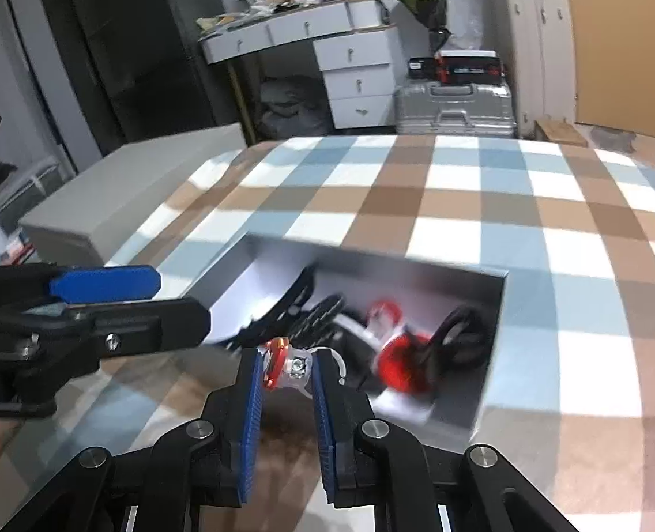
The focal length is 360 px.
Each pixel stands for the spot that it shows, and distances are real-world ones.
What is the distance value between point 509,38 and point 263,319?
5.085ft

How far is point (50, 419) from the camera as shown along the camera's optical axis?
0.21 meters

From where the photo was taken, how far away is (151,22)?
1.46 metres

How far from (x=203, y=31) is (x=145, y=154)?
4.845ft

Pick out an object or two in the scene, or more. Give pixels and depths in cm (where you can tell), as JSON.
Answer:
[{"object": "small red-and-clear ornament", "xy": [286, 364]}, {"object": "grey open box", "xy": [490, 369], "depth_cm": 13.3}]

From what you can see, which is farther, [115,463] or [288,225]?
[288,225]

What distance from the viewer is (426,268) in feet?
0.65

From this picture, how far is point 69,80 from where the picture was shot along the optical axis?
1.93 metres

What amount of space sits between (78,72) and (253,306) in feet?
9.18

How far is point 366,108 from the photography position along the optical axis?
5.113 ft

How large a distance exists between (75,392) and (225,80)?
2.01 meters

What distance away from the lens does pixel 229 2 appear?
1.71 meters

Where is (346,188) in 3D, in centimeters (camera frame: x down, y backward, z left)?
(-9.1, -41.6, -2.3)

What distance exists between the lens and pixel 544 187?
34.5 centimetres

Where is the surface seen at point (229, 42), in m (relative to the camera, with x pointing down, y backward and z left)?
(-1.139, -1.495, 0.464)

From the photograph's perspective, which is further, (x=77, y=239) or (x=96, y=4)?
(x=96, y=4)

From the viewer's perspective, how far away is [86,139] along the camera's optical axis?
2.30 meters

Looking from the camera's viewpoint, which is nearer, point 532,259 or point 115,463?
point 115,463
